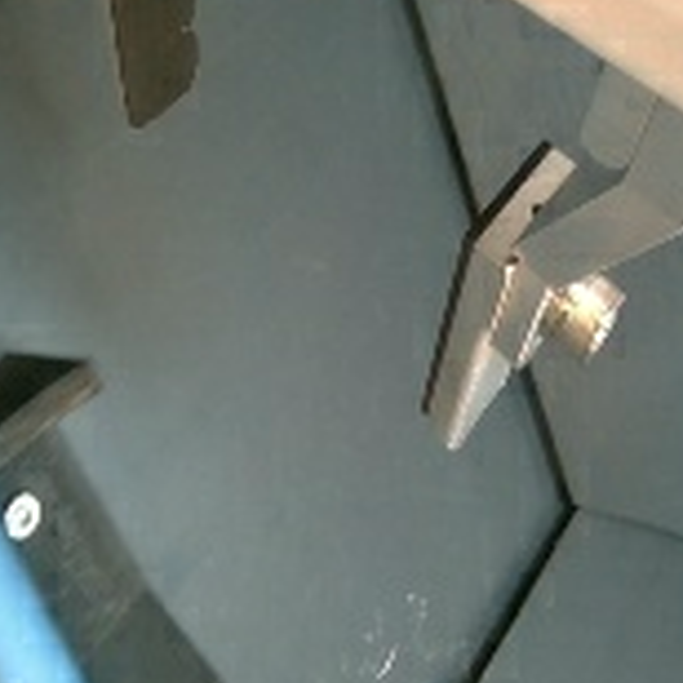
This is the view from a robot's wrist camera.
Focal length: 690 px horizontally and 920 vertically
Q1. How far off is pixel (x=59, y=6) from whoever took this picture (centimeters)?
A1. 22.0 cm

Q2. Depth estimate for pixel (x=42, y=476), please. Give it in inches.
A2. 8.3 in

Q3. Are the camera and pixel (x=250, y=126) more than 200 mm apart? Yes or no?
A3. yes

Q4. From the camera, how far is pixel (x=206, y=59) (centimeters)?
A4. 25.5 cm

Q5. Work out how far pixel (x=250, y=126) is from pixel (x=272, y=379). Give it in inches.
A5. 2.9 in

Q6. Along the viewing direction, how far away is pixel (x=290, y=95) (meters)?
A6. 0.280 m

